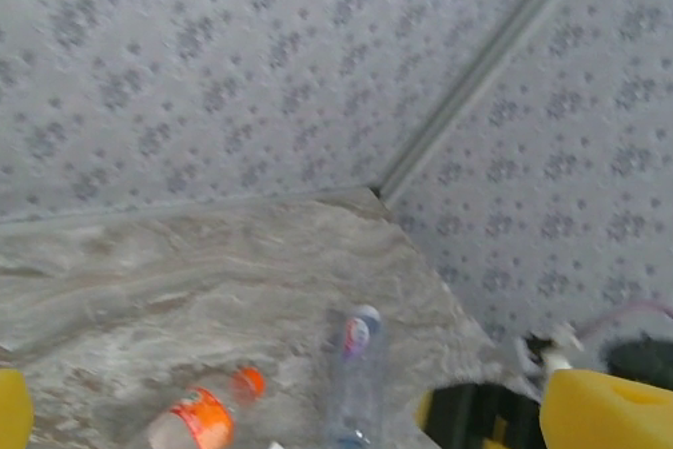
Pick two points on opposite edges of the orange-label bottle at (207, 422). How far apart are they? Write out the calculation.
Actual size ≈ 5.3 cm
Edge pixels: (188, 393), (223, 448)
Apparent size = √((223 - 188)² + (448 - 393)²) = 65 px
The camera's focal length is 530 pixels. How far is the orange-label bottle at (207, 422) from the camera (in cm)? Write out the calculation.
Depth = focal length · actual size / apparent size = 530 · 5.3 / 65 = 43.2 cm
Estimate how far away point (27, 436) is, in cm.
9.5
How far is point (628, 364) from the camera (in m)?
0.34
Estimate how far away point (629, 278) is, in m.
0.68
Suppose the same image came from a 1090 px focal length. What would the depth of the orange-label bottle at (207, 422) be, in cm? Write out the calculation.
Depth = focal length · actual size / apparent size = 1090 · 5.3 / 65 = 88.9 cm
